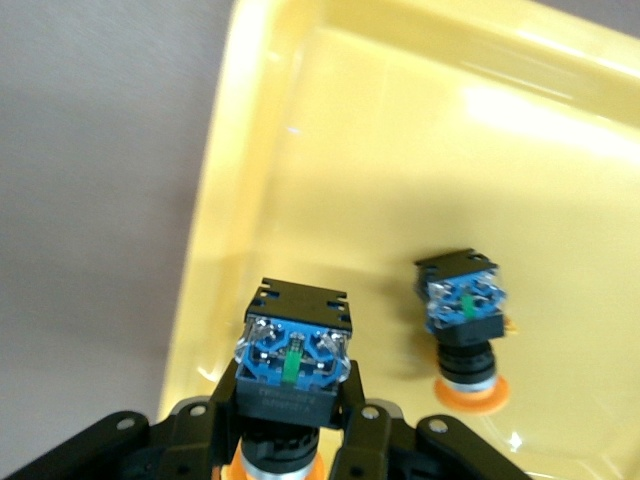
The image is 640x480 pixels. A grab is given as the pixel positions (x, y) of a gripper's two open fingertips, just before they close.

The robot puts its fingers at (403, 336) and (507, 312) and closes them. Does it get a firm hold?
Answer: Yes

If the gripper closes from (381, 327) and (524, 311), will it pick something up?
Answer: Yes

